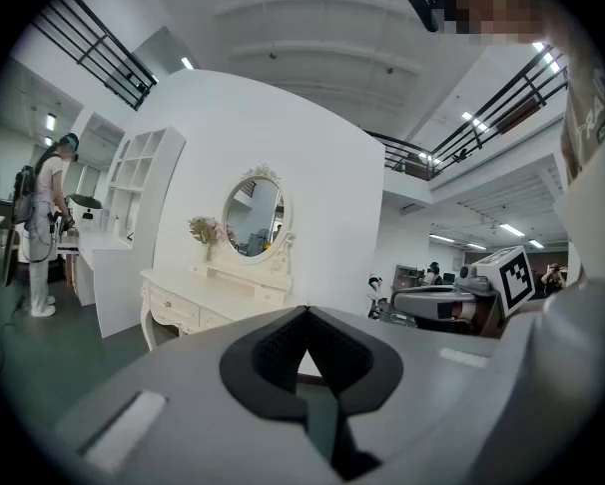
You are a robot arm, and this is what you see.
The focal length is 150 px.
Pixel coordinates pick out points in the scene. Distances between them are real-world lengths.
The spot at (288, 140) and the spot at (245, 125): distance? Reply in plain English. Answer: They're about 45.5 cm apart.
From this vantage point, how far off is the spot at (371, 175)? Reply in plain English. Answer: About 101.3 cm from the camera.
Say whether the spot at (210, 142) sits closer to the lens than the spot at (407, 157) does. Answer: yes
Would the spot at (184, 229) be more than 200 cm from the camera in this shot? Answer: no
Camera distance of the spot at (328, 196)? Reply in plain English. Answer: 102.0 cm.
Looking at this photo, what's the depth of the spot at (288, 140)? Reply in plain English. Answer: Depth: 104.5 cm.
